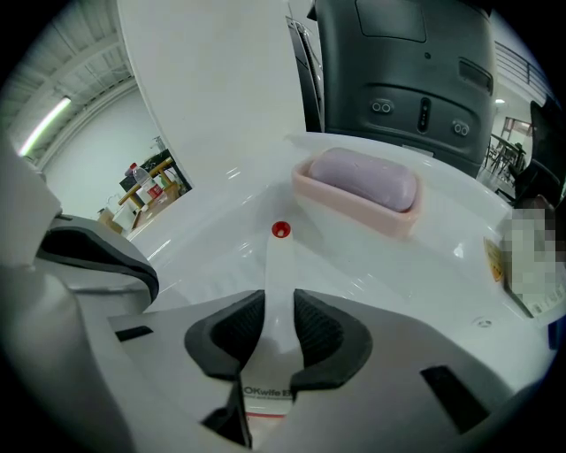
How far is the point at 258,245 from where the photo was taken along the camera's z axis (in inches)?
6.05

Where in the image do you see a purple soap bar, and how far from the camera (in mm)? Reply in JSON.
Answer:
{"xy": [362, 182], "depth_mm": 94}

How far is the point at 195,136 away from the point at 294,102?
0.598 ft

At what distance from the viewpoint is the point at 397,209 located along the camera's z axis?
0.256 ft

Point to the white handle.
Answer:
[280,274]

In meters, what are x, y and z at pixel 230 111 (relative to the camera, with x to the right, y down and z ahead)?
(-0.068, -0.149, 0.140)

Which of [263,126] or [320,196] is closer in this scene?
[320,196]

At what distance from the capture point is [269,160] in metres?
0.181

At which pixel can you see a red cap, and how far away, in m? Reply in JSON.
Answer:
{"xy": [280, 230], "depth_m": 0.147}

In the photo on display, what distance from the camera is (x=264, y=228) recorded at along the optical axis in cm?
16.3

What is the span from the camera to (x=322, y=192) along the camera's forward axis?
0.117 metres

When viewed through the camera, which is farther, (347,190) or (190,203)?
(190,203)

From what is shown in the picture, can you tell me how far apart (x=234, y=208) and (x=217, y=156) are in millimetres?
85

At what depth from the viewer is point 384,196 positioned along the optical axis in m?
0.083

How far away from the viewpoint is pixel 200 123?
12.4 cm

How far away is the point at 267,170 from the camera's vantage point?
168 mm

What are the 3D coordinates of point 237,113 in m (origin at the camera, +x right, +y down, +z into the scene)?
(-0.061, -0.152, 0.148)

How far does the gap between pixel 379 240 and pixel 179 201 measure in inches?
9.08

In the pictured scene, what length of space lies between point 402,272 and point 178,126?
10.60 inches

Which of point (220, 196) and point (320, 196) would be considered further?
point (220, 196)
